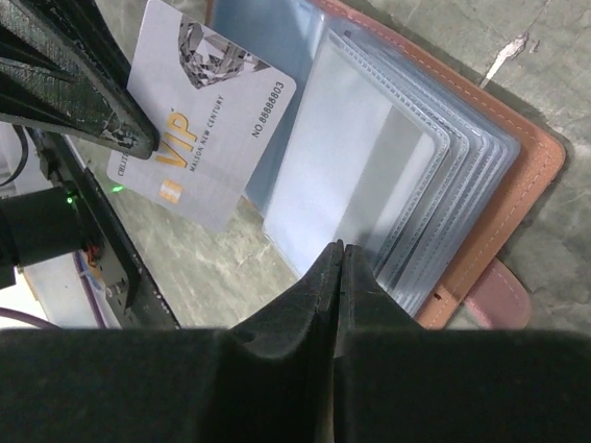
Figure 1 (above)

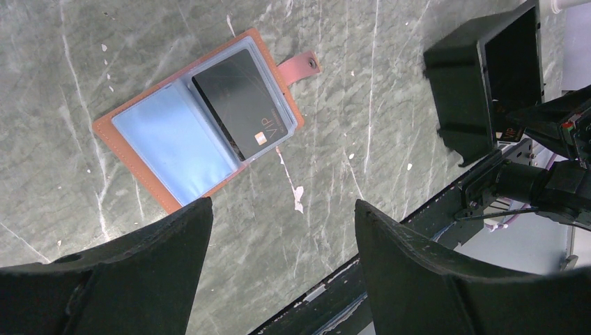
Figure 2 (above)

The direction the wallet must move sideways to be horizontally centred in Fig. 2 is right.
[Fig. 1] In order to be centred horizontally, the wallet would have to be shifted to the left.
